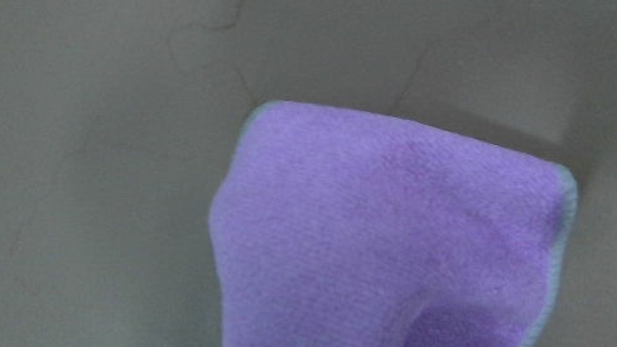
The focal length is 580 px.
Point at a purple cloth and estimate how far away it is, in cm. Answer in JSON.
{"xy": [389, 249], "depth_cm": 15.7}
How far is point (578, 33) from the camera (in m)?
0.177
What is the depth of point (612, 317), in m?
0.197
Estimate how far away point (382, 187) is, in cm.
16.9
